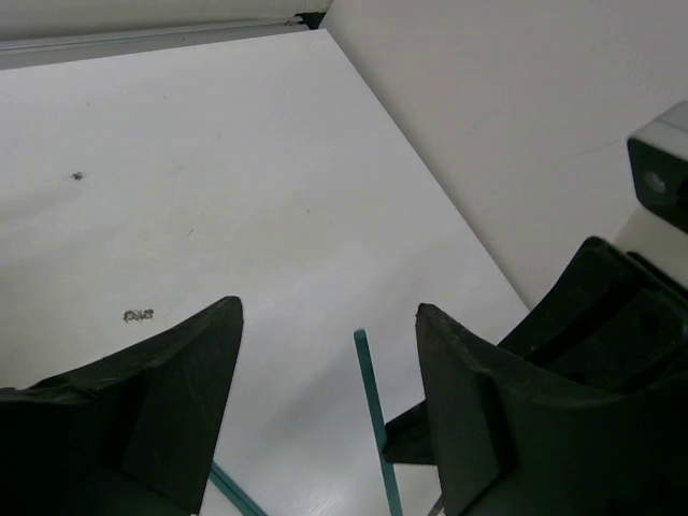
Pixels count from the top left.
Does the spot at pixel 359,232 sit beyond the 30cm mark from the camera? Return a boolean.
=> true
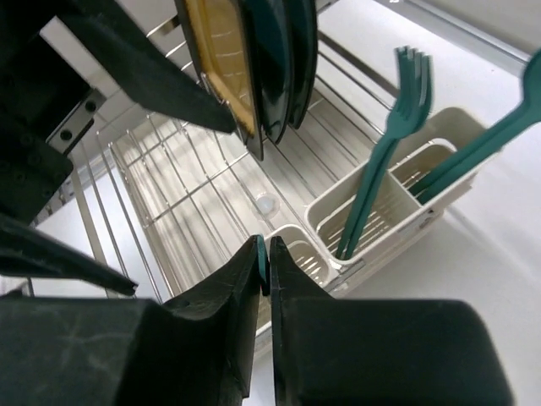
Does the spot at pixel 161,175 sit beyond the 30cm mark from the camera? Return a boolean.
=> true
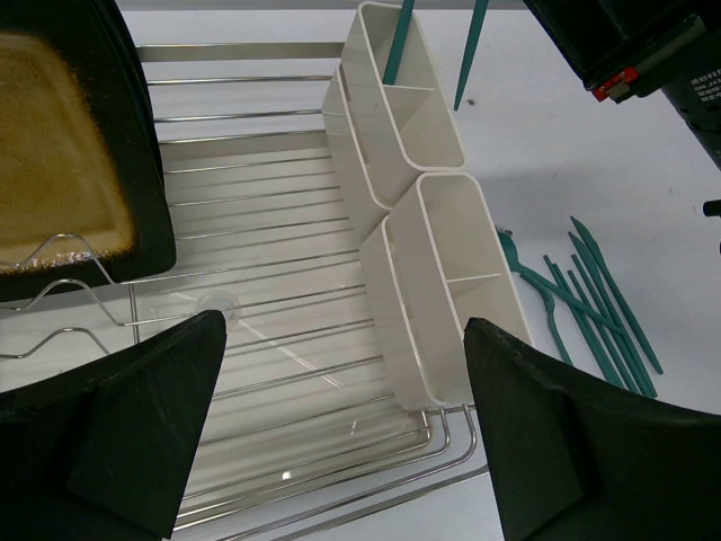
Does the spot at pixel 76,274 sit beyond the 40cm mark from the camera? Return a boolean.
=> false
